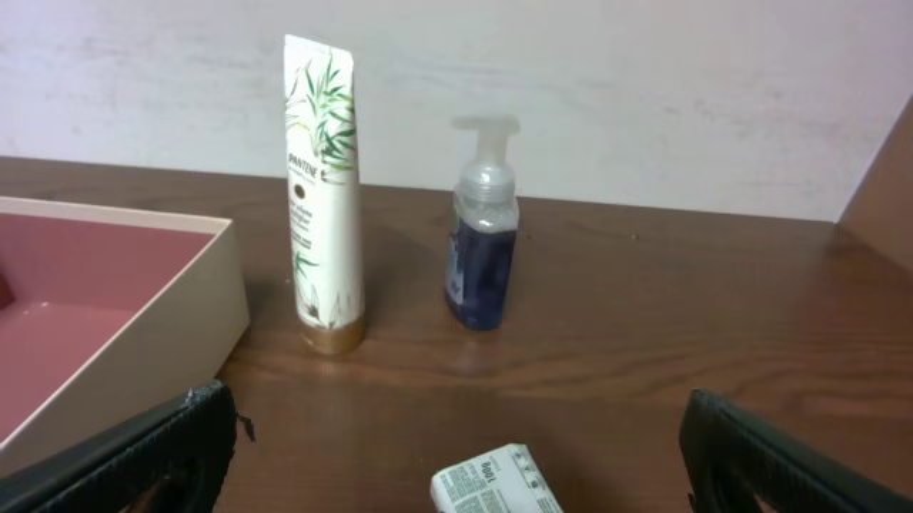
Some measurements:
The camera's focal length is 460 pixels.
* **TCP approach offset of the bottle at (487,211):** 0.251 m
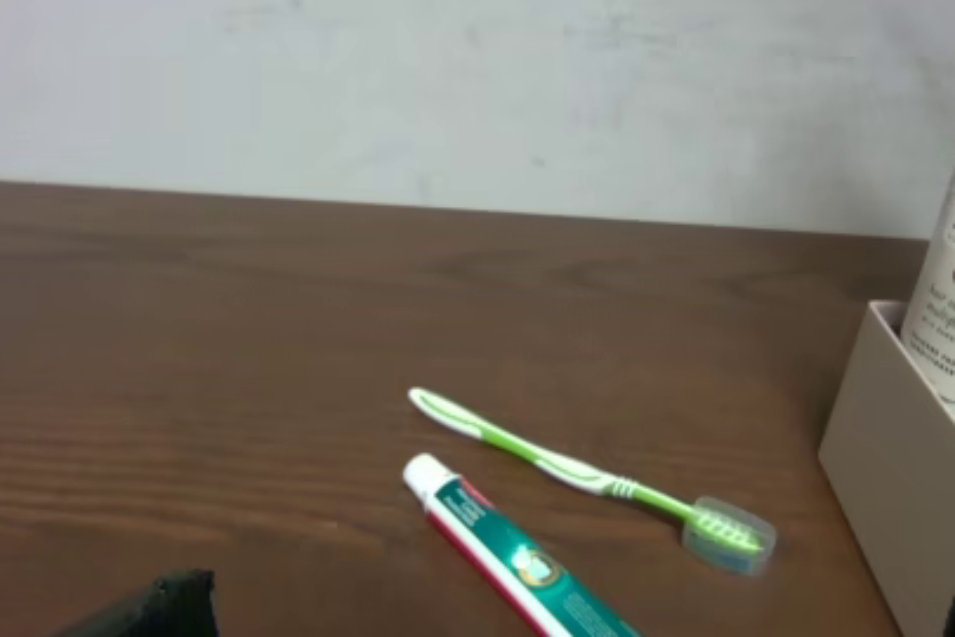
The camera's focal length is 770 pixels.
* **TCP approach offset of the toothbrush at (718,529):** 0.180 m
